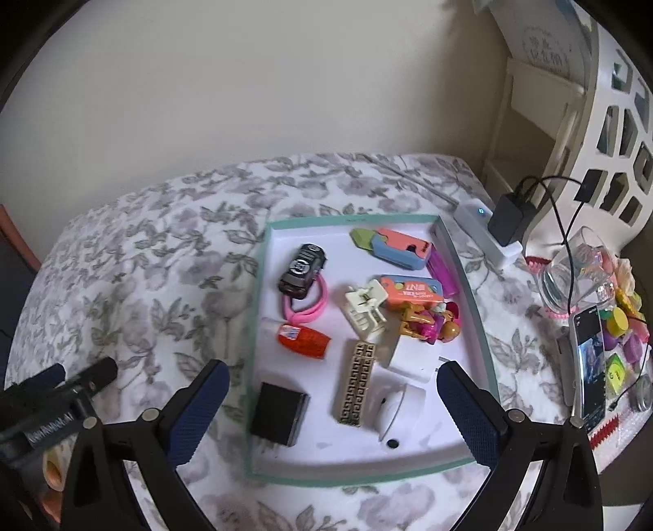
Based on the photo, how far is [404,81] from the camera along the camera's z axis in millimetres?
353

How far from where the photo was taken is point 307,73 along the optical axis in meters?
0.348

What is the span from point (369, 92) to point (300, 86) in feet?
0.438

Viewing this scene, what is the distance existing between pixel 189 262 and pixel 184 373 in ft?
0.545

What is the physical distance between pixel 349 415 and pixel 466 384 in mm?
141

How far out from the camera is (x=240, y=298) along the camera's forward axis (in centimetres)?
28.8

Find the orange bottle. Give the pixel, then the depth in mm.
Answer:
(304,339), 232 mm

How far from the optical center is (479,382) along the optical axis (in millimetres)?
210

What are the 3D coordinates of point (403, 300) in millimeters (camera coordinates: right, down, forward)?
(73, 12, 247)

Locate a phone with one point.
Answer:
(590, 368)

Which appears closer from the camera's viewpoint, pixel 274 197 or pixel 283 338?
pixel 283 338

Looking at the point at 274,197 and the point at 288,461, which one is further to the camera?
the point at 274,197

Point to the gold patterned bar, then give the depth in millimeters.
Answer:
[357, 384], 210 millimeters

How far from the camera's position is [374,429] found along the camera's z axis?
0.200m

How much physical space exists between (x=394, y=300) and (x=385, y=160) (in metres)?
0.328

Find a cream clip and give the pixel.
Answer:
(365, 311)

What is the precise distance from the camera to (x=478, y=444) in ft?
0.208

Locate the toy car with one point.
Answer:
[303, 272]

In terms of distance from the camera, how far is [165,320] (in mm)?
275

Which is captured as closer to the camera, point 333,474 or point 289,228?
point 333,474

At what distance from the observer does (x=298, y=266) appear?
9.78 inches

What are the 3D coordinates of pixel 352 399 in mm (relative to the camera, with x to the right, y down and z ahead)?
(18, 96, 203)

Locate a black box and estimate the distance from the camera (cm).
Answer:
(280, 415), 18.6 cm
